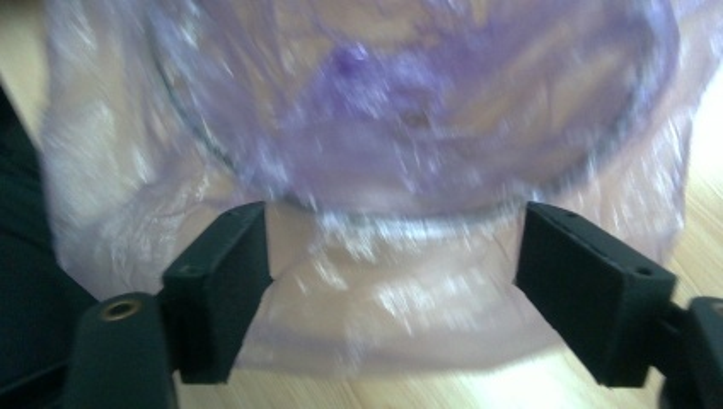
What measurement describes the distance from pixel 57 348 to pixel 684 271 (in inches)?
16.18

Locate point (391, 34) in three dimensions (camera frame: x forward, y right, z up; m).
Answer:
(0.273, 0.023, 0.126)

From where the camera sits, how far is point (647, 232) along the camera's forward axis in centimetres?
26.6

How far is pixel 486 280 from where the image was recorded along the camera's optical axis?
0.810 ft

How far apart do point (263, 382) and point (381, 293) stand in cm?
9.0

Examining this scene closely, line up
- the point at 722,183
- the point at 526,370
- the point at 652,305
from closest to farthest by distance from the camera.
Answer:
the point at 652,305, the point at 526,370, the point at 722,183

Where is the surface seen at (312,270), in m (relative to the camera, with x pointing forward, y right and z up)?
(0.239, -0.030, -0.042)

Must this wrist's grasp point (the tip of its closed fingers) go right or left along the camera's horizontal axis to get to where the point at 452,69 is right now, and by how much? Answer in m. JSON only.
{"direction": "right", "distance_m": 0.059}

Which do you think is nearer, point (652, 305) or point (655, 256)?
point (652, 305)

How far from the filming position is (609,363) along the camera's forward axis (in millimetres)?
71

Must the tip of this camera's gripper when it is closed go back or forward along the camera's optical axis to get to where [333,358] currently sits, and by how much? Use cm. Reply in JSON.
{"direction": "forward", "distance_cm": 11.7}

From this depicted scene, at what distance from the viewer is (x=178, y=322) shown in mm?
67

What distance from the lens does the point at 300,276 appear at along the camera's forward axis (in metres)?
0.238

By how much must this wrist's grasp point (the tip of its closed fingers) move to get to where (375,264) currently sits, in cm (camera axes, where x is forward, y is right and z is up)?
(13.0, 0.1, -3.1)

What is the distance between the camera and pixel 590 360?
0.249ft

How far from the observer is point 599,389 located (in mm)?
234

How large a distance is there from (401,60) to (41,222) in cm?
27.7

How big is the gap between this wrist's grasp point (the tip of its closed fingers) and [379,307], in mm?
140

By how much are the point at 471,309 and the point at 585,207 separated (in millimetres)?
112

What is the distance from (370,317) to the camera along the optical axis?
9.37 inches

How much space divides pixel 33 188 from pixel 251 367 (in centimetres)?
21.2

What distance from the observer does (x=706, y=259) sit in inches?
10.31

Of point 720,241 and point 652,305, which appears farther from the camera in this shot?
point 720,241

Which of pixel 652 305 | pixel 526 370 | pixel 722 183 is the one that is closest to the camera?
pixel 652 305

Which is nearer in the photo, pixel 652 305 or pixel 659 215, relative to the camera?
pixel 652 305

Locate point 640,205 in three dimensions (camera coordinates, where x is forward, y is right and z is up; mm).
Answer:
(271, 207, 0)

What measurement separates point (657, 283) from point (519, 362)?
0.651ft
